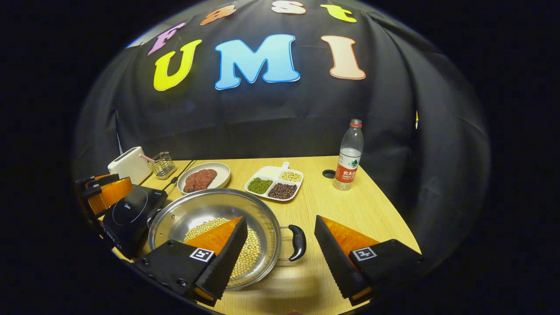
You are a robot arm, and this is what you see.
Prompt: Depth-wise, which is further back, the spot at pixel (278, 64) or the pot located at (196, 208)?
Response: spot at pixel (278, 64)

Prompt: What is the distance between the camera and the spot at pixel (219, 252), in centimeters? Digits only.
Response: 7.1

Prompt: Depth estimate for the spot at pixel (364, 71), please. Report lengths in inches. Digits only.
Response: 16.9

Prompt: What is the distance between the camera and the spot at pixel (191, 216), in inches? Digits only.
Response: 10.6

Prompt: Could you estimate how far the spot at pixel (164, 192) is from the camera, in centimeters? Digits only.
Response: 31.0

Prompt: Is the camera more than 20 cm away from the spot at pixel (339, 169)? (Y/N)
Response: Y

